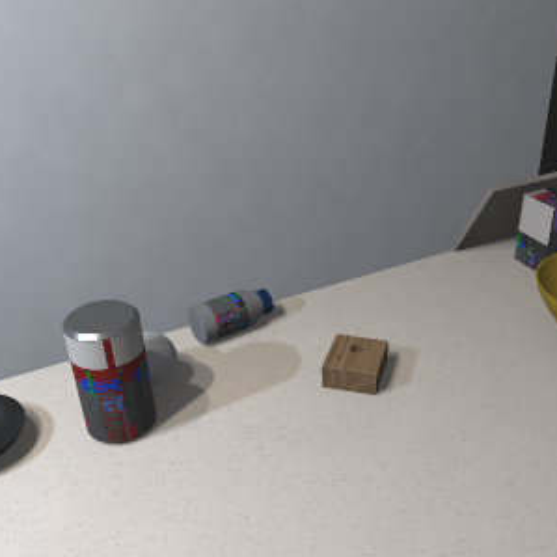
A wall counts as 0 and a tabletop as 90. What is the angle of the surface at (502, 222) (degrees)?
30 degrees

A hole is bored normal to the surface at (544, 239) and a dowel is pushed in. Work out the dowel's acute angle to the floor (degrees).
0 degrees

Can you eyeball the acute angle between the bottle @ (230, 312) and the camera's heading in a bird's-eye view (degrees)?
58 degrees

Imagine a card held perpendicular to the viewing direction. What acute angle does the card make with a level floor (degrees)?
62 degrees

